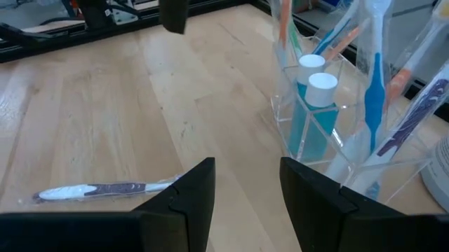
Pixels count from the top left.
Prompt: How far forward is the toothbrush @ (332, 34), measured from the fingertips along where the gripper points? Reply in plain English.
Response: Looking down the gripper's axis, the fingertips are behind the toothbrush @ (332, 34) by 0.123 m.

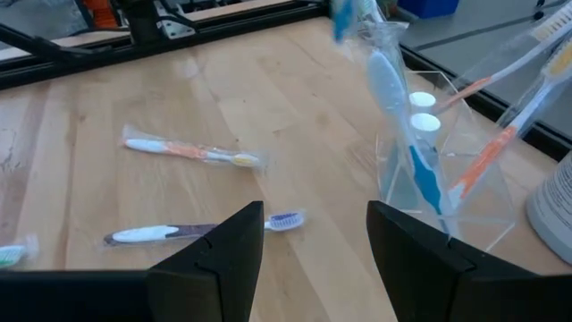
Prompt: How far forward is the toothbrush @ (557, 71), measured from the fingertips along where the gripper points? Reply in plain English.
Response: Looking down the gripper's axis, the fingertips are behind the toothbrush @ (557, 71) by 0.092 m.

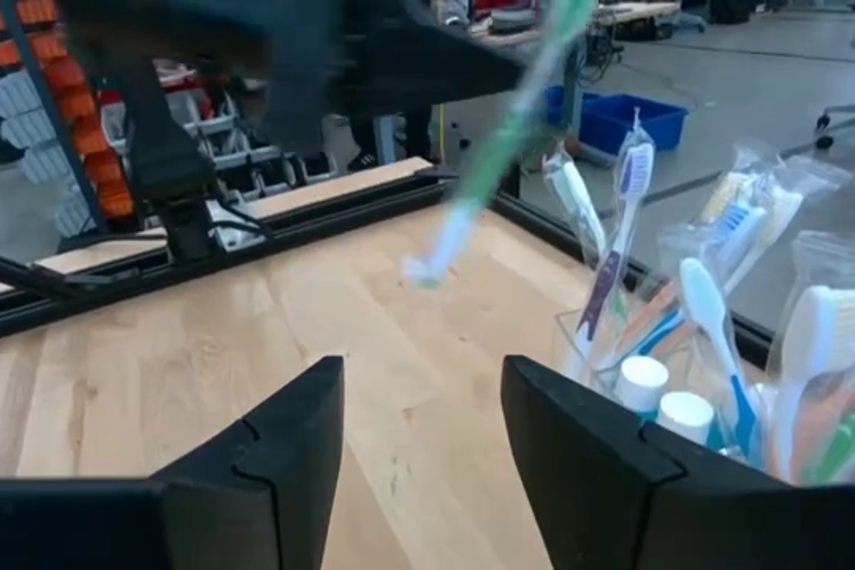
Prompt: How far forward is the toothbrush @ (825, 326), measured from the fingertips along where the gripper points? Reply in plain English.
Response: Looking down the gripper's axis, the fingertips are behind the toothbrush @ (825, 326) by 0.076 m.

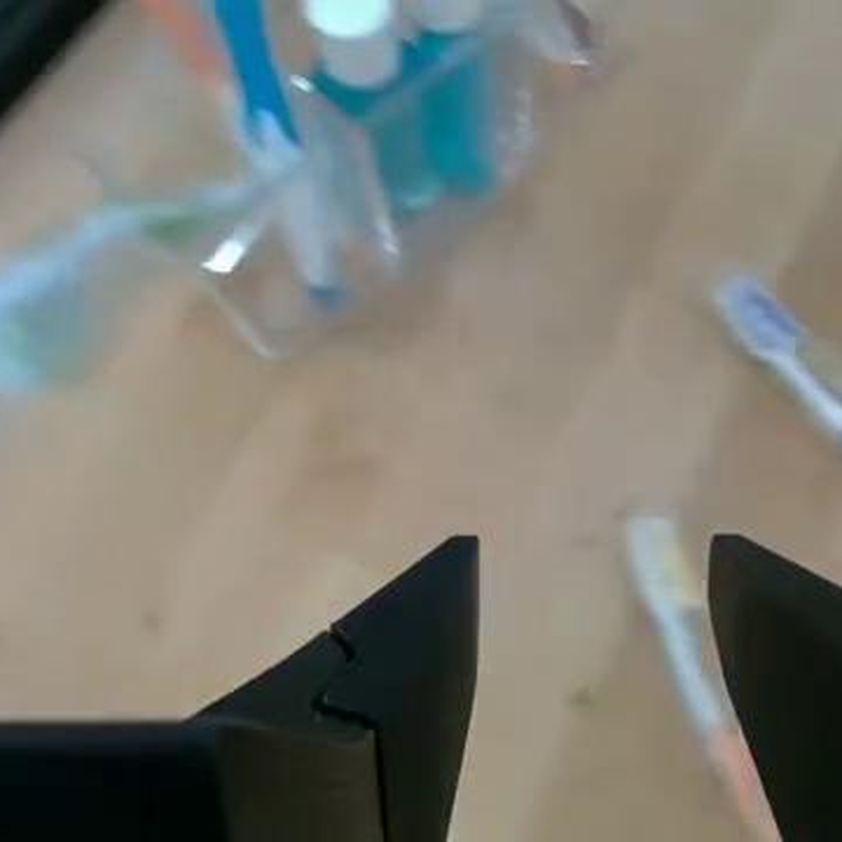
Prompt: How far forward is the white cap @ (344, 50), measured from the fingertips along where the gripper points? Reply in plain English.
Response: Looking down the gripper's axis, the fingertips are behind the white cap @ (344, 50) by 0.117 m.

